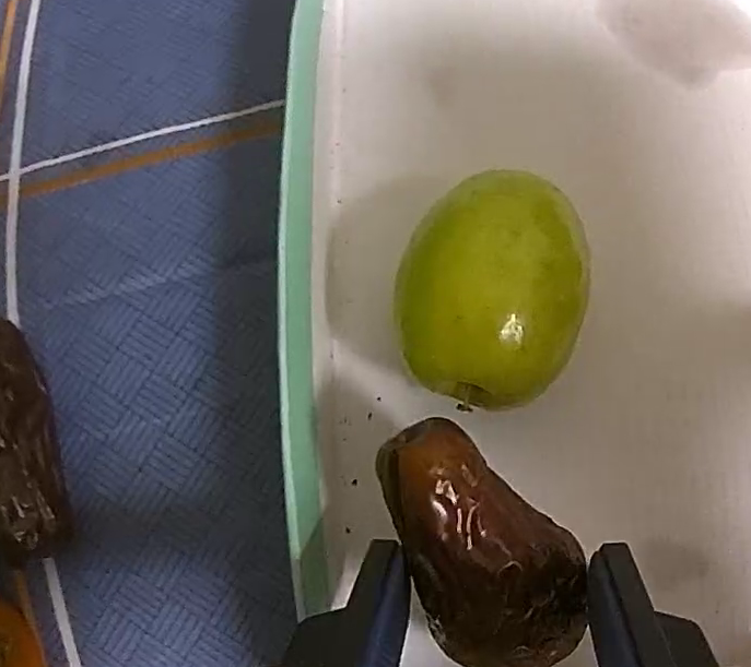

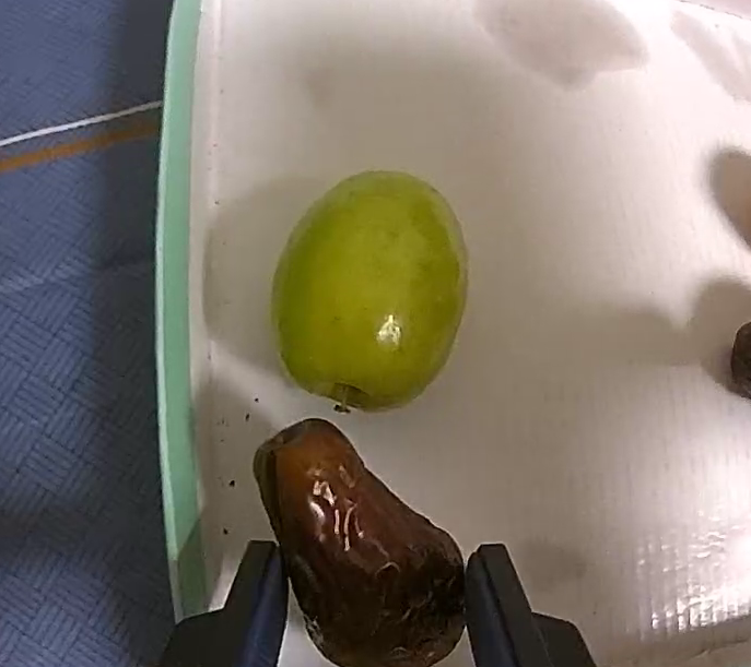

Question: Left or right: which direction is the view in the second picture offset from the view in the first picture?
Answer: right

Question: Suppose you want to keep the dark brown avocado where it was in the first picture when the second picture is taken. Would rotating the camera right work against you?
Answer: yes

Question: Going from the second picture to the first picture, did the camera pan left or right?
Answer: left

